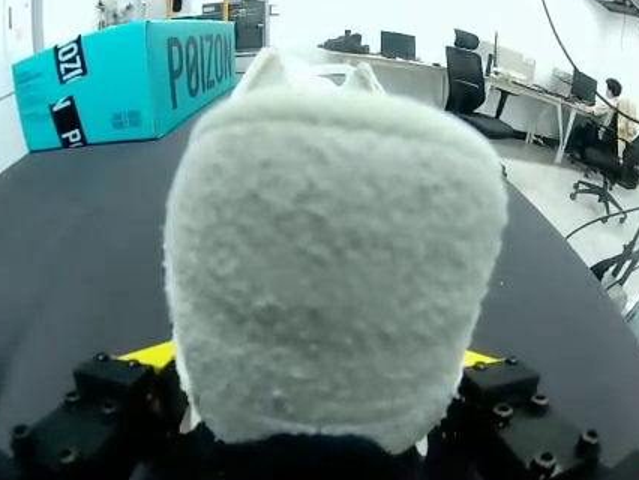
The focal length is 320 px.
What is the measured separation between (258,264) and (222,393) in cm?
2.8

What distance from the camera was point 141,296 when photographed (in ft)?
0.50

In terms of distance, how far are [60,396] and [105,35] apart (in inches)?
15.16

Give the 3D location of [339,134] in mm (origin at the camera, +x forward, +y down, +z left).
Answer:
(40, -14, -3)

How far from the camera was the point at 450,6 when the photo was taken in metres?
2.33

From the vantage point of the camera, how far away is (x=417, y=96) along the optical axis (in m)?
3.04

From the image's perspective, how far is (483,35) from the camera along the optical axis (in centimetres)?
247.7

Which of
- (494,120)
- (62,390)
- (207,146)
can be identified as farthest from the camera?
(494,120)

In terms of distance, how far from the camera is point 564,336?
0.14 meters

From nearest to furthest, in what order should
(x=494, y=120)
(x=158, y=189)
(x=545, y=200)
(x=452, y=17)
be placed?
(x=158, y=189) → (x=545, y=200) → (x=494, y=120) → (x=452, y=17)

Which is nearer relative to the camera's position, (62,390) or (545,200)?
(62,390)

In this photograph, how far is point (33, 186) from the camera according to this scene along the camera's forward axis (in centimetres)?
24.9

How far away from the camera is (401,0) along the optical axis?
2.32 metres

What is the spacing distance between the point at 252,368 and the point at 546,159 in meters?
3.84

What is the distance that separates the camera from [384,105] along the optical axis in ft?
0.13

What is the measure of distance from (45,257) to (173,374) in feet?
0.59

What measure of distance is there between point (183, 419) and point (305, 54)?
10.352 feet

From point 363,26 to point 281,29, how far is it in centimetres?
78.7

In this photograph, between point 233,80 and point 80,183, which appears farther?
point 233,80

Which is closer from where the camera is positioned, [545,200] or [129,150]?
[129,150]

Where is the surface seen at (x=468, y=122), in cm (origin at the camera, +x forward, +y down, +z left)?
(200.7, -84.7, -109.7)

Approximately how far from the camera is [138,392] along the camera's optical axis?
0.06 metres

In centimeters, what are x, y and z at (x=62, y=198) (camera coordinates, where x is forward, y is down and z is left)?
(22.8, -3.8, 24.7)
